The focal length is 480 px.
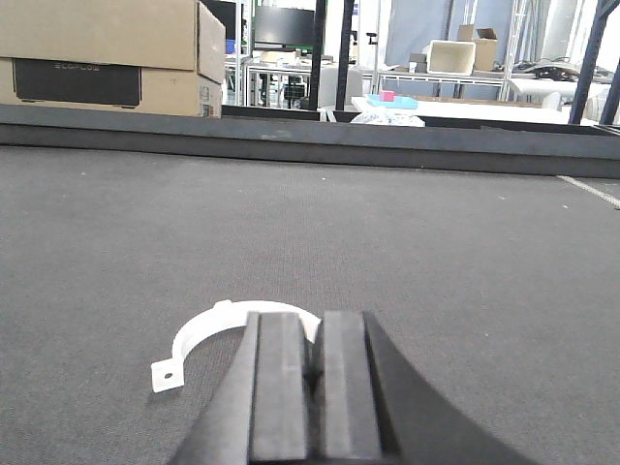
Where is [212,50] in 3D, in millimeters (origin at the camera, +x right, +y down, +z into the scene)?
(-200, -348, 1007)

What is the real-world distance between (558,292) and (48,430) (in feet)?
1.540

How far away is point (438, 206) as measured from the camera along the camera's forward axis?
0.745 metres

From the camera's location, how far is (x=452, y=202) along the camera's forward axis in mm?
766

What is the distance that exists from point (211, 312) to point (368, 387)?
0.329 meters

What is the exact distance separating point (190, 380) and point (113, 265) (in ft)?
0.682

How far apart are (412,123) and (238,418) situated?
5.490 feet

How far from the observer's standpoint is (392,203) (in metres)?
0.739

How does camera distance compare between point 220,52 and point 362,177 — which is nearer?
point 362,177

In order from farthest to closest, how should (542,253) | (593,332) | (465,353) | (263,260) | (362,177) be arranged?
(362,177)
(542,253)
(263,260)
(593,332)
(465,353)

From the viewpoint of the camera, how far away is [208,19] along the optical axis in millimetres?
952

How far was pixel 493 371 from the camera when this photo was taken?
37.5cm

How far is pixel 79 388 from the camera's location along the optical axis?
1.067 feet

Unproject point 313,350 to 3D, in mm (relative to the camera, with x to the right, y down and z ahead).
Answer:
(1, 28, 102)

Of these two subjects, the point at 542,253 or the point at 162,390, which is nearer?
the point at 162,390

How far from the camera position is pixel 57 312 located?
411mm

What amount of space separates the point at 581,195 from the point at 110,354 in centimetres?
80.6

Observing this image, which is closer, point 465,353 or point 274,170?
point 465,353

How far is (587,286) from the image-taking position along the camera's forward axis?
0.521m

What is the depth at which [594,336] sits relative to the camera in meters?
0.428

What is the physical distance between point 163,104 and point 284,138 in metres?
0.246

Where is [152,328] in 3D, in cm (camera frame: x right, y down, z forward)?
(-12.9, 9.2, 39.7)

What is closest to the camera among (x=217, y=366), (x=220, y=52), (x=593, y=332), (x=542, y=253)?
(x=217, y=366)
